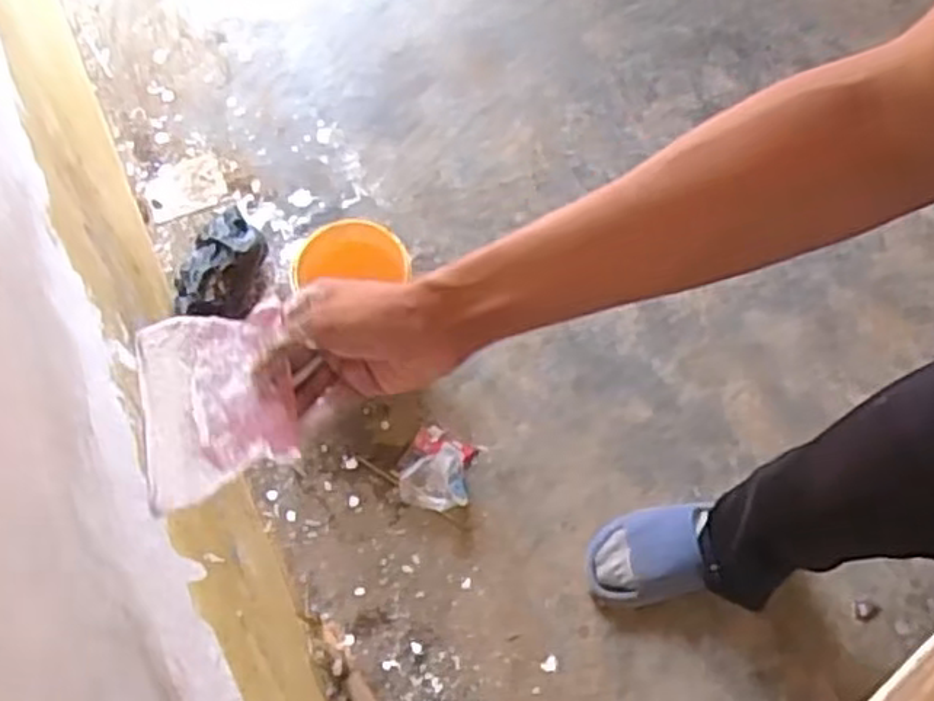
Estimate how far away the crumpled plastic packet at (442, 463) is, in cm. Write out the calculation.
Opposite edges: (441, 428), (418, 507)
True span ≈ 12.0 cm
Apparent span = sqrt((441 - 418)^2 + (507 - 428)^2) = 82 px
Focal length ≈ 920 px
Depth = focal length * true span / apparent span = 920 * 12.0 / 82 = 134.6 cm
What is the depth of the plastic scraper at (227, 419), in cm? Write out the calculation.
Opposite edges: (172, 317), (201, 502)
True span ≈ 11.6 cm
Apparent span = sqrt((201 - 172)^2 + (502 - 317)^2) = 187 px
Depth = focal length * true span / apparent span = 920 * 11.6 / 187 = 57.1 cm
